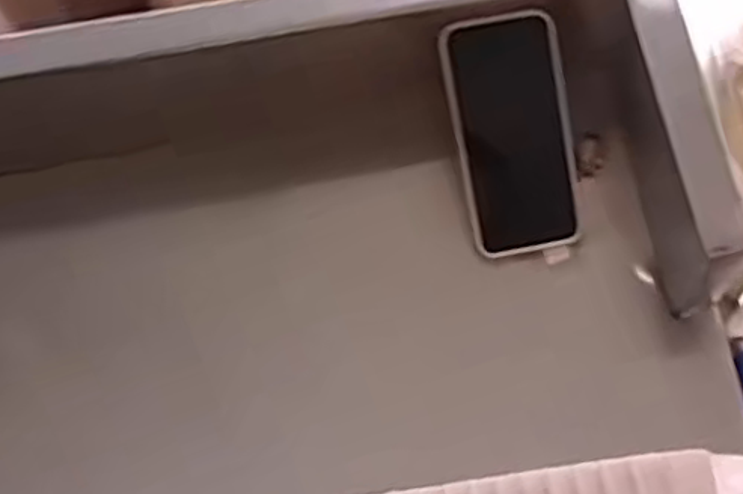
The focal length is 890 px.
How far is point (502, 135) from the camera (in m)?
0.595
